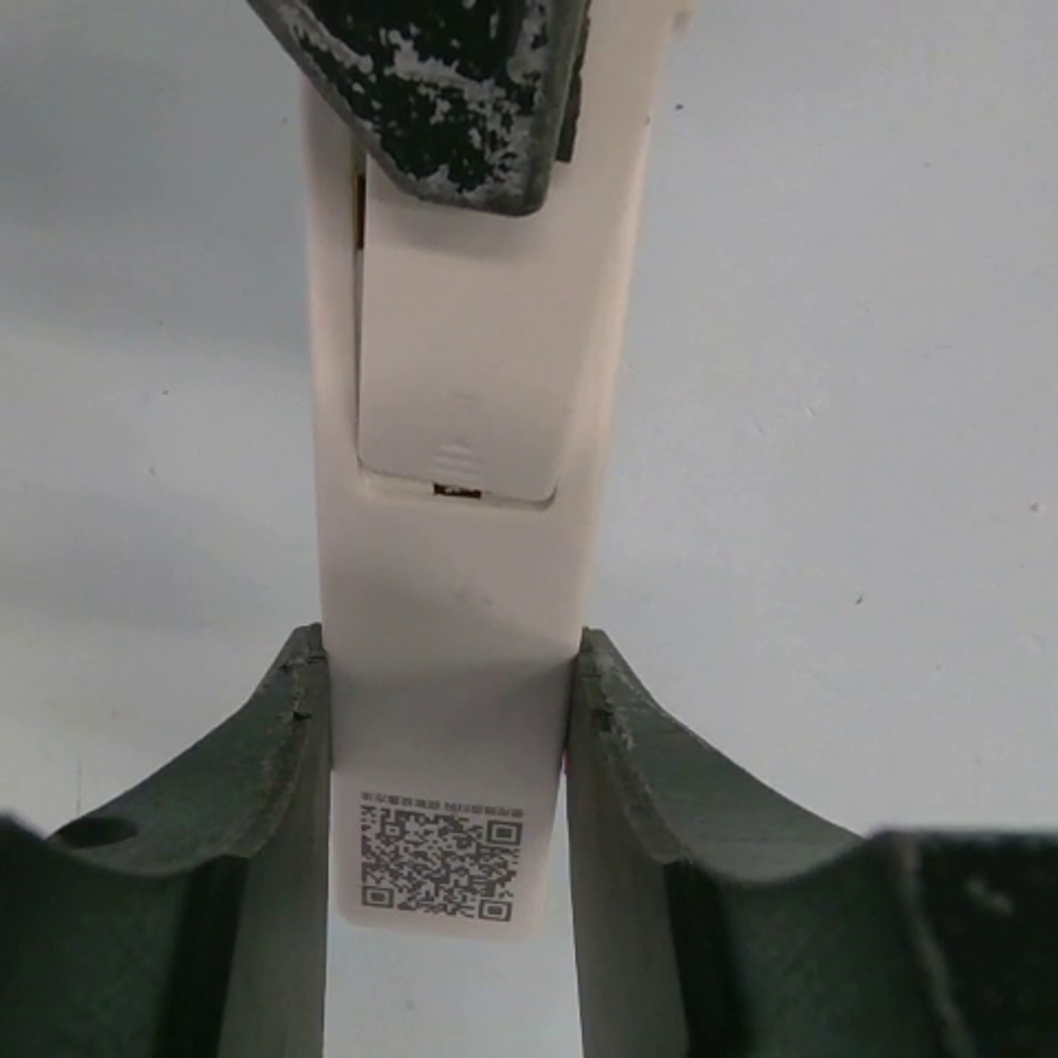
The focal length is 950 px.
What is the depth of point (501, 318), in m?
0.104
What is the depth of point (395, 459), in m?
0.115
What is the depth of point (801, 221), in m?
0.222
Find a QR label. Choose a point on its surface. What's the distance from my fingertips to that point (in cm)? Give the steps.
Where the fingertips would meet: at (466, 652), depth ~ 14.9 cm
QR label: at (439, 858), depth ~ 14.7 cm
Forward = object depth - fingertip depth = 14.7 - 14.9 = -0.2 cm
Right of the fingertips ~ -0.4 cm
Down from the fingertips ~ 3.2 cm
Straight-line distance = sqrt(forward**2 + right**2 + down**2) = sqrt((-0.2)**2 + (-0.4)**2 + 3.2**2) = 3.2 cm
